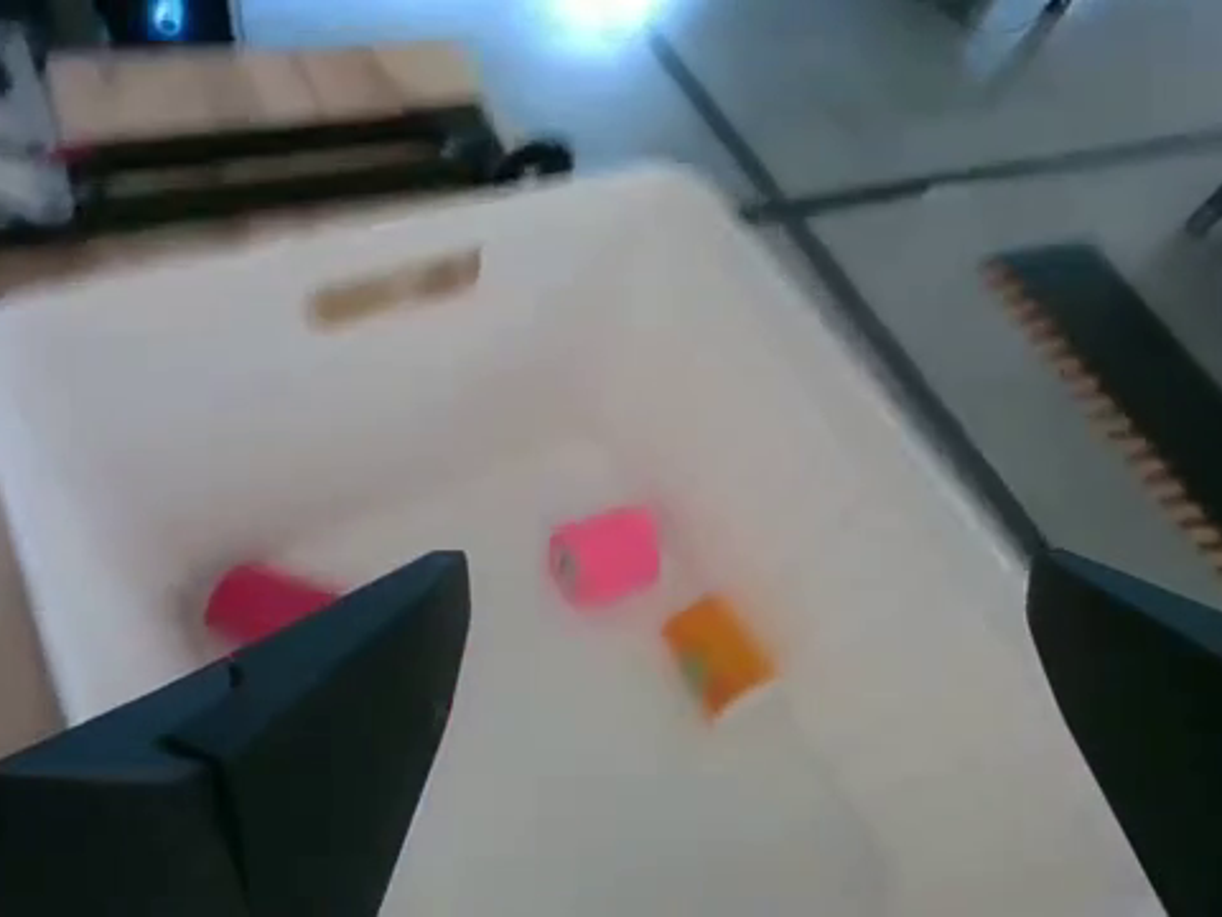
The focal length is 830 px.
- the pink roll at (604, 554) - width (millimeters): 68
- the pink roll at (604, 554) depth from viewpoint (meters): 0.476
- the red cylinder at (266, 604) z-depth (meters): 0.421
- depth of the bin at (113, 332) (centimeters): 29.8
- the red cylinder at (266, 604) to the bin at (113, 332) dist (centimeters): 17.2
